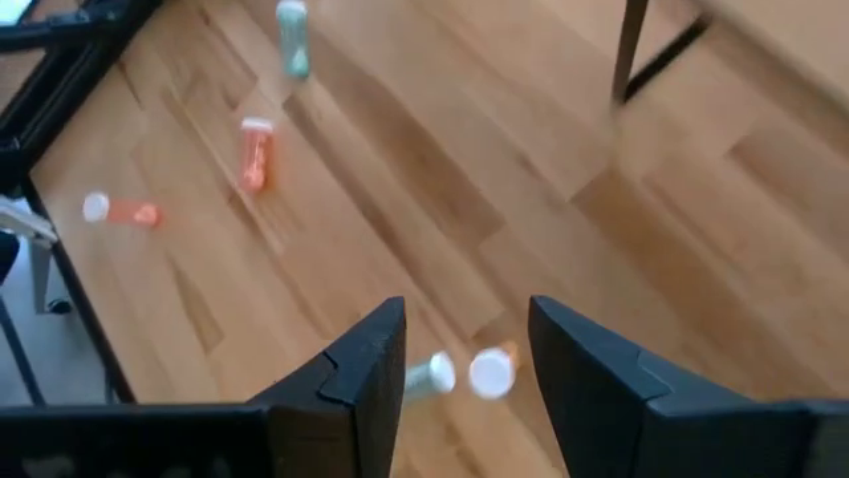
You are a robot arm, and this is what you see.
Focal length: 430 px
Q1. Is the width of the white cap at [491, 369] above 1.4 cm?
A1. Yes

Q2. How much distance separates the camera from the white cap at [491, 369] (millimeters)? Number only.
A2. 263

